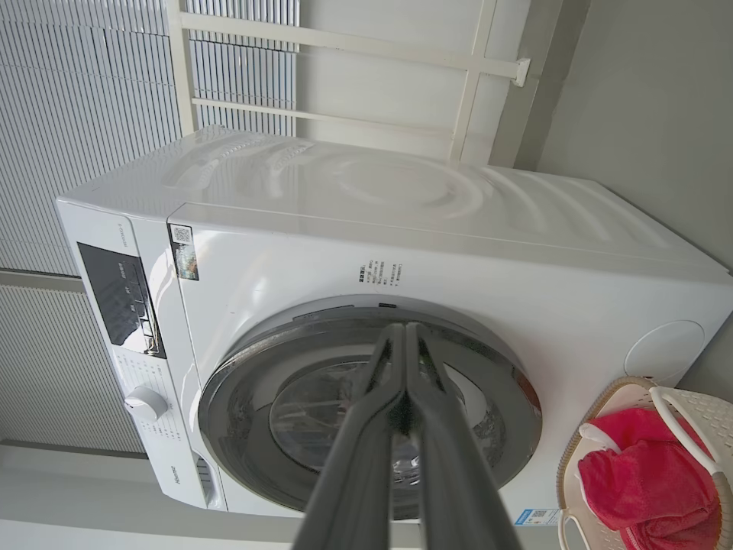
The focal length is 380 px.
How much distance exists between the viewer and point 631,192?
68.9 cm

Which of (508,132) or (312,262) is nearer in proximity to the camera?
(312,262)

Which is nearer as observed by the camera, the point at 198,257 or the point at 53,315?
the point at 198,257

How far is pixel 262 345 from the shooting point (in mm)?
436

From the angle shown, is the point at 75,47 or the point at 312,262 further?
the point at 75,47

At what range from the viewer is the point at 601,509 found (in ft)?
1.25

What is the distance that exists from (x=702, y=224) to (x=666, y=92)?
265 mm

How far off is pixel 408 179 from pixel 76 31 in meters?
1.22

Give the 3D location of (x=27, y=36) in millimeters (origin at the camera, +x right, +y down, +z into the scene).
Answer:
(-1001, -704, 1169)

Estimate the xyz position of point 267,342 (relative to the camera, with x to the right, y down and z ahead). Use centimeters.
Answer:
(-11.4, 7.7, 43.3)

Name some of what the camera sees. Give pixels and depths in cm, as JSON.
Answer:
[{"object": "washer", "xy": [402, 184], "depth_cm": 60.4}]

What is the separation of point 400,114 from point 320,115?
26.3cm

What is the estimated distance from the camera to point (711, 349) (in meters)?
0.47

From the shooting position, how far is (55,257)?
151.1cm

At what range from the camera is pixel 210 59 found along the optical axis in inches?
48.30

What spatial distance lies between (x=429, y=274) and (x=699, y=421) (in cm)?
33.0

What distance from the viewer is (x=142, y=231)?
0.41 metres

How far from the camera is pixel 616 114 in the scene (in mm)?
772
